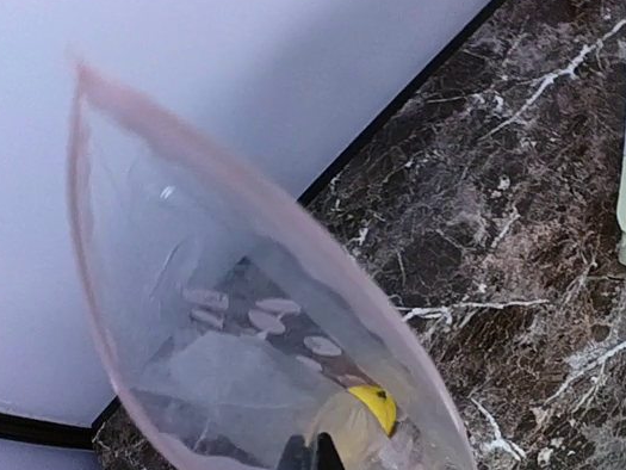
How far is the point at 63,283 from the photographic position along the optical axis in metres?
0.402

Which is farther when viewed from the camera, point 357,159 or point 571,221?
point 357,159

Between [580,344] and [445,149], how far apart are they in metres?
0.246

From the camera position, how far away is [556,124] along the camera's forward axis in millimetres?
368

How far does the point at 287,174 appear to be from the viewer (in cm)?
49.3

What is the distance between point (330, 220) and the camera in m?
0.466

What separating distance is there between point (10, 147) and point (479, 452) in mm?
489

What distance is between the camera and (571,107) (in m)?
0.364

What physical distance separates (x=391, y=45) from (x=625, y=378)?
0.435 metres

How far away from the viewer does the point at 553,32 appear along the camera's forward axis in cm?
40.9

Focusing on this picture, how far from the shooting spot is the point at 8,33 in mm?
241

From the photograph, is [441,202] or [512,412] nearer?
[512,412]

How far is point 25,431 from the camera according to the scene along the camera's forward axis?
0.465m

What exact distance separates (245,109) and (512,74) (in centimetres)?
31.1

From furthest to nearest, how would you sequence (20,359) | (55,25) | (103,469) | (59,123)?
(103,469)
(20,359)
(59,123)
(55,25)

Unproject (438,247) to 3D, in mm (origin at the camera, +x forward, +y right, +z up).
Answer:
(388, 122, -12)

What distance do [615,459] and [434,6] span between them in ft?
1.736

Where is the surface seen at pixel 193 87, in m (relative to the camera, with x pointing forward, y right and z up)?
(0.367, -0.115, 0.143)

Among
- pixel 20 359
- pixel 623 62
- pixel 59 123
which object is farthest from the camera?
pixel 20 359

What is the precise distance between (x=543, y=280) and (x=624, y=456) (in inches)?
6.74

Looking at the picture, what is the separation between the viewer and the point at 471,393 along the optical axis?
1.041 ft

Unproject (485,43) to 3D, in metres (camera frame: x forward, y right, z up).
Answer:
(0.455, 0.223, 0.245)

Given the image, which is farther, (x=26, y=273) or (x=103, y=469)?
(x=103, y=469)
